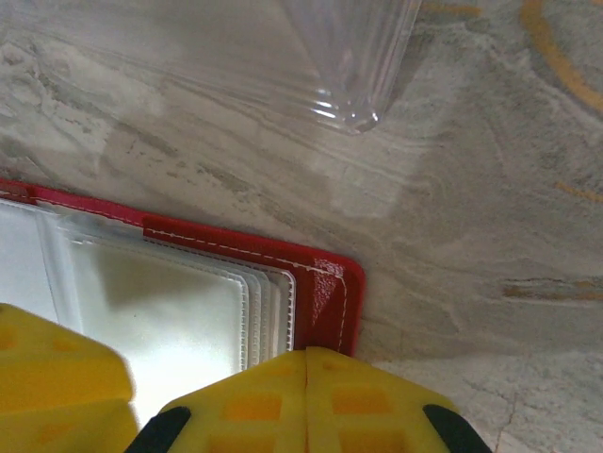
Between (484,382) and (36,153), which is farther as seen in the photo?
(36,153)

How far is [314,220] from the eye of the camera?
0.082 m

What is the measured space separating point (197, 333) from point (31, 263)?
2.52 inches

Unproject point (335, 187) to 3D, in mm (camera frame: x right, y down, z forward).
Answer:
(7, -8, 77)

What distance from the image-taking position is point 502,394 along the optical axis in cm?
8.1

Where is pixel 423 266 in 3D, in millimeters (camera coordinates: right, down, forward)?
(25, 8, 77)

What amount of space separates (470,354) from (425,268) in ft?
0.074

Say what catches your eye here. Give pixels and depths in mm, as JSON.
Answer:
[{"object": "stacked pockets", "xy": [180, 322], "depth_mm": 99}]

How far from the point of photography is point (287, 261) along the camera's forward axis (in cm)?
8.5

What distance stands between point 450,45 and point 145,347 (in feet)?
0.354

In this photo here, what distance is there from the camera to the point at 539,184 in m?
0.064

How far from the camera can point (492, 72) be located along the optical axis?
2.38 inches

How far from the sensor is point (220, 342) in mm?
96

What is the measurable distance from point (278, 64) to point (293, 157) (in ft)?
0.060

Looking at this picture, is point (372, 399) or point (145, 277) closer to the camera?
point (372, 399)

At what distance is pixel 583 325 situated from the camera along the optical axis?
0.070 m

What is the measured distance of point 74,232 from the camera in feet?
0.338
